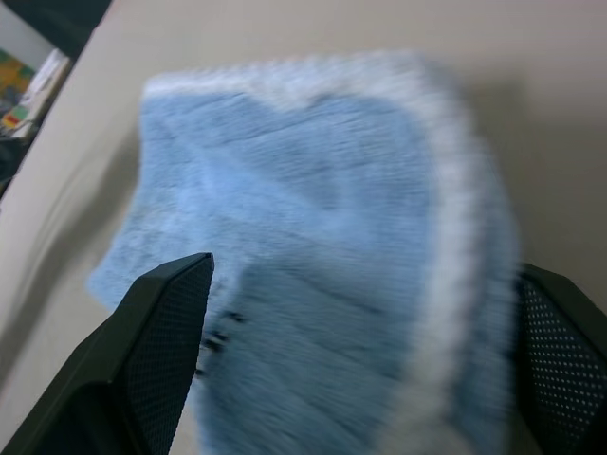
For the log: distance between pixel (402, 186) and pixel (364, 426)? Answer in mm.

50 millimetres

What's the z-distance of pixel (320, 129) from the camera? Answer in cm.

9.1 centimetres

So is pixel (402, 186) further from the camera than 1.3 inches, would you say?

yes

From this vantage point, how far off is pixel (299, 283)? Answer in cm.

10.2 centimetres

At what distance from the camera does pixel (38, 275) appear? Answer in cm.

27.8 centimetres

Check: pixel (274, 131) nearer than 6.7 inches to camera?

yes

